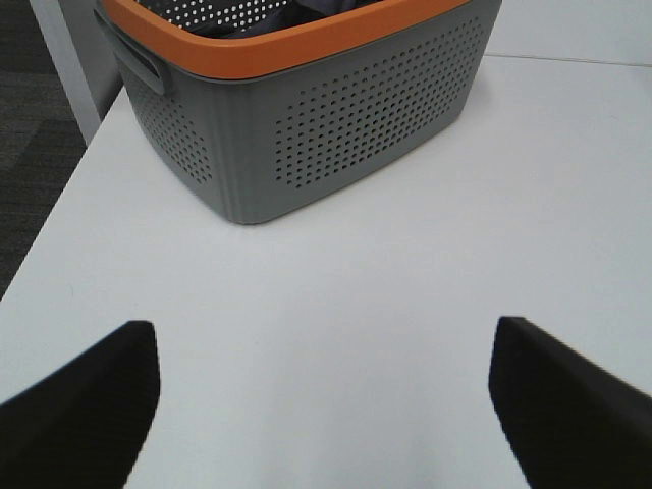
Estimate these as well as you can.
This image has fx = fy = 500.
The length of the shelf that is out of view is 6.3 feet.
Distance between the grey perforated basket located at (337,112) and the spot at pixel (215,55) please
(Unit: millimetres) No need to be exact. 129 millimetres
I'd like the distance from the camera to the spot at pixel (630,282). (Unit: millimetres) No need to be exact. 449 millimetres
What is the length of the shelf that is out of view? The shelf is 6.3 feet long.
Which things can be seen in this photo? A grey perforated basket with an orange rim, dark fabric inside it, a white surface and two dark gripper fingers are in view.
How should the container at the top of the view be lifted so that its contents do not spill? Keep it level and upright.
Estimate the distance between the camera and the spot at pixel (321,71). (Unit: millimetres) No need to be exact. 374 millimetres
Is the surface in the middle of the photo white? Yes, the surface is white.
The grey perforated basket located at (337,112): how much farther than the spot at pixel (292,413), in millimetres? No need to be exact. 61 millimetres
